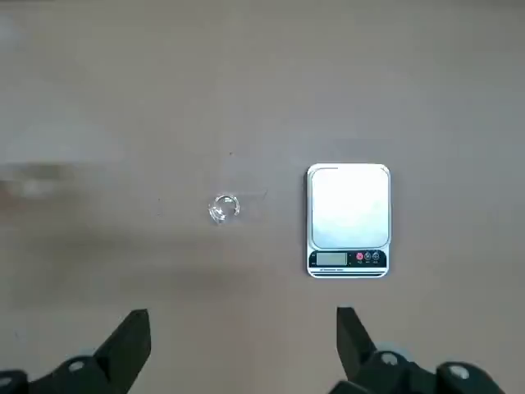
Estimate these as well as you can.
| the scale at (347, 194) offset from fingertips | Right 0.152m, up 0.015m, forward 0.400m |
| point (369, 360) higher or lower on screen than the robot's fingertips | Lower |
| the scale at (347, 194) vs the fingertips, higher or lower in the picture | Higher |
